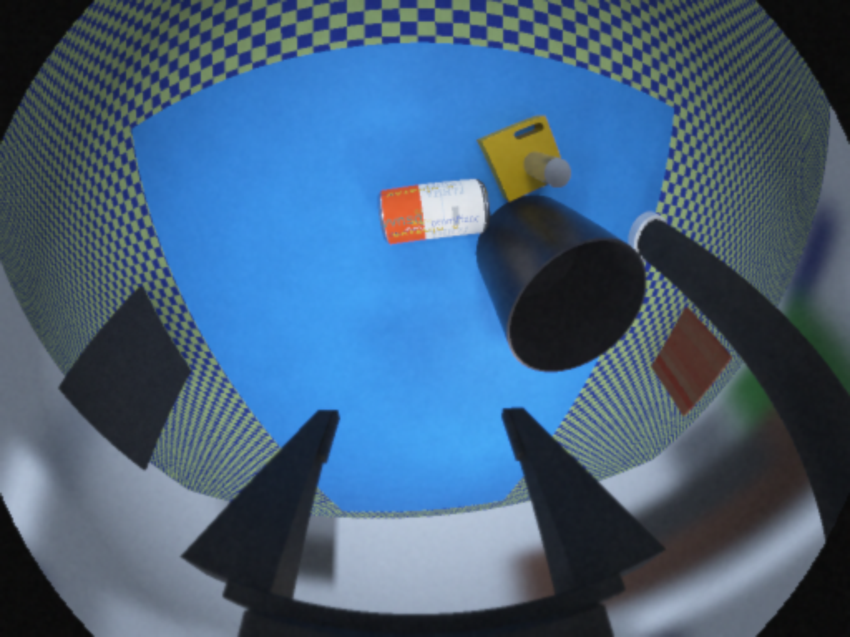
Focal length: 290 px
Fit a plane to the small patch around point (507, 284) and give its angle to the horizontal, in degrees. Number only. 88
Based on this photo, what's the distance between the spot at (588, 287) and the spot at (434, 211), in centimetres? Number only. 25
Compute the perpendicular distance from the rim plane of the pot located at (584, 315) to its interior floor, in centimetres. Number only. 16
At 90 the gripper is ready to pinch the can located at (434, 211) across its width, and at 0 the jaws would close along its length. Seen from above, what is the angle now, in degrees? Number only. 7
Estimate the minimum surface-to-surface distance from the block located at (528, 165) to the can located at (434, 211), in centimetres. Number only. 2
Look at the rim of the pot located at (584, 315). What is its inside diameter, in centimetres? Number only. 17
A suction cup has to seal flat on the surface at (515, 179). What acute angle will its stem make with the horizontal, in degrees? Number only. 90
